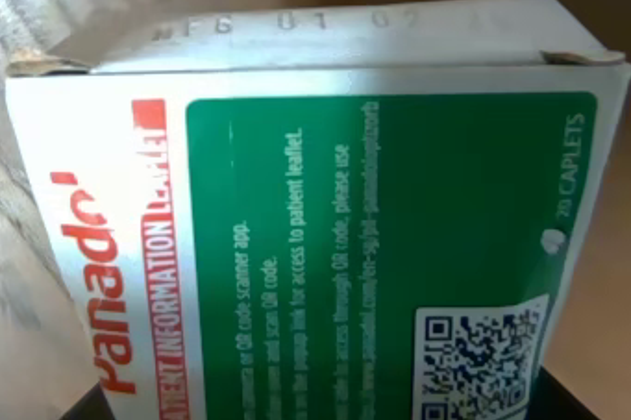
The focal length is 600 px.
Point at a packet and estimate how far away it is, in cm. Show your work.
Location: (317, 169)
Opposite edges: (56, 260), (588, 221)
Apparent span = √((588 − 56)² + (260 − 221)²) = 533 px
Real span ≈ 4.8 cm
Depth = focal length × real span / apparent span = 600 × 4.8 / 533 = 5.4 cm
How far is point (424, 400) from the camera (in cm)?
6.1
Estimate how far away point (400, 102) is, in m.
0.049
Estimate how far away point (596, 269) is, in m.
0.149
